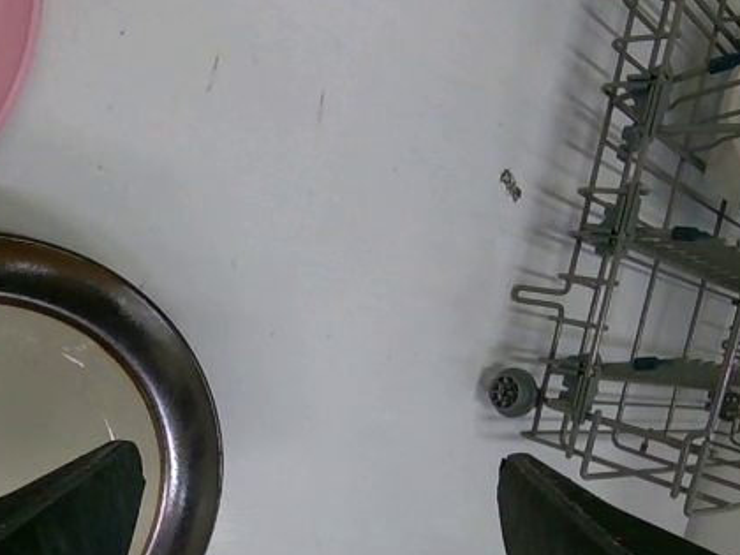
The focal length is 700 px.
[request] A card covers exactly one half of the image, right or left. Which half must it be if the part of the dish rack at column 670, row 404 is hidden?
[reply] Right
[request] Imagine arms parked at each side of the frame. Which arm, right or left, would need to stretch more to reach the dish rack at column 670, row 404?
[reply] Left
